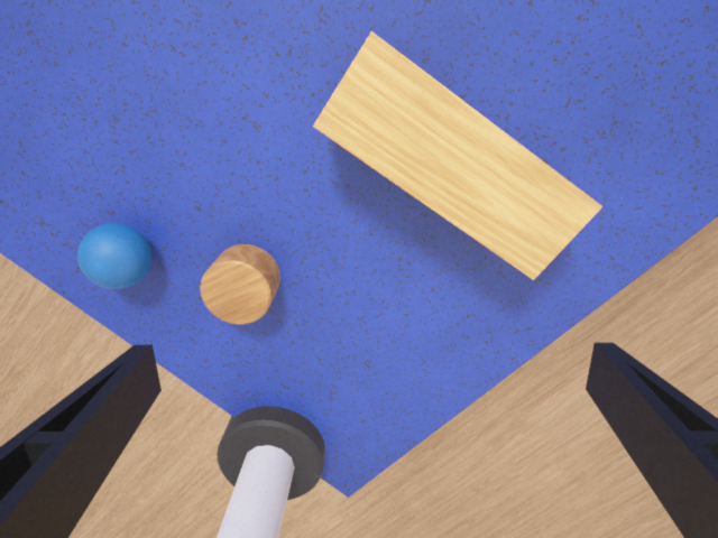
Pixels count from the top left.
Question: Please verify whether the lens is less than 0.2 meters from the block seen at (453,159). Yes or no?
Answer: no

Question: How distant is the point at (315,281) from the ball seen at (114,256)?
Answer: ~0.134 meters

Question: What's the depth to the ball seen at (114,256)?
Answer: ~0.310 meters

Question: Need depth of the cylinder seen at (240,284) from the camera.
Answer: ~0.321 meters

